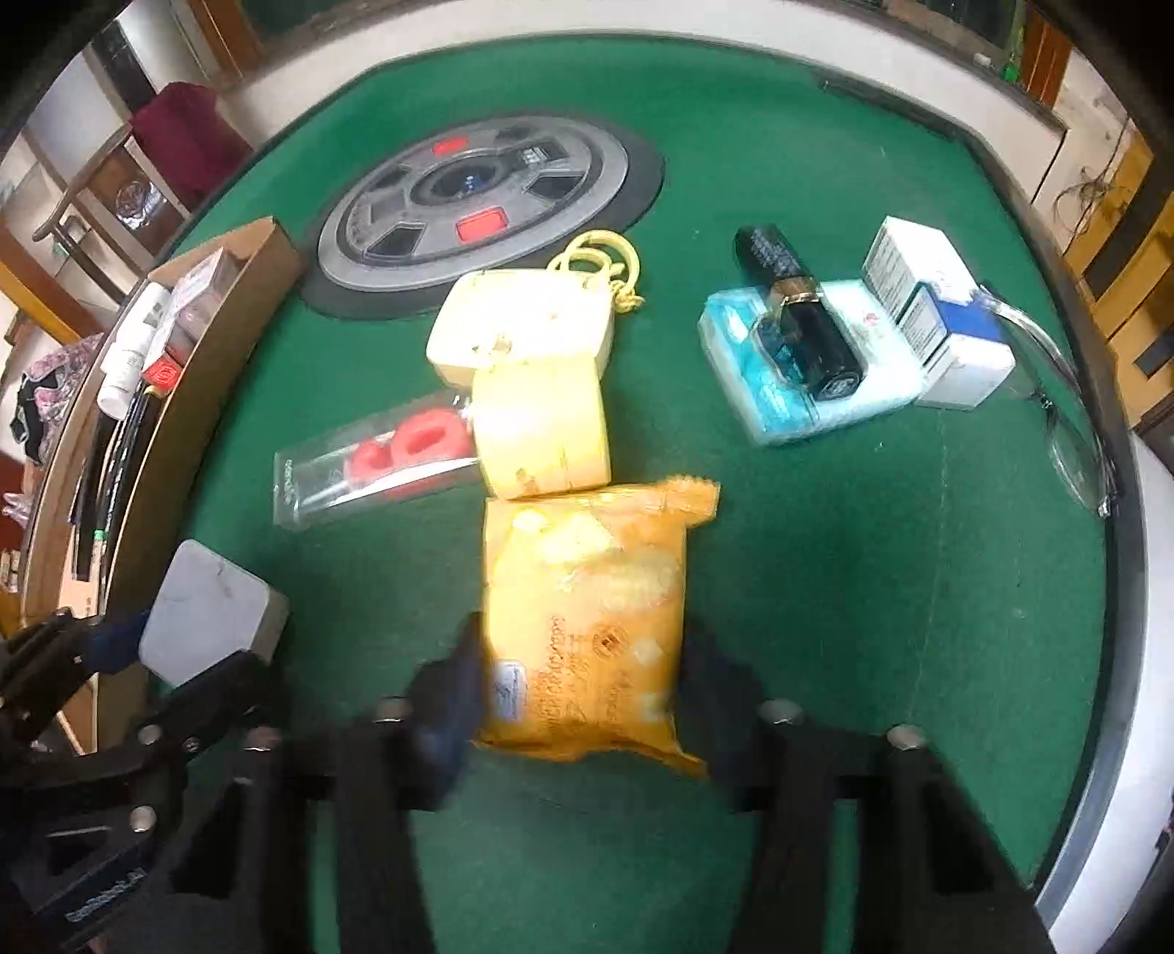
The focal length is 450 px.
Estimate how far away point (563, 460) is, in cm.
11.2
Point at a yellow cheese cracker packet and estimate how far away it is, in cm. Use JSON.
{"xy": [585, 574], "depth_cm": 10.3}
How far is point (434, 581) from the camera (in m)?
0.132
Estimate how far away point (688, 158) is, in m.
0.193
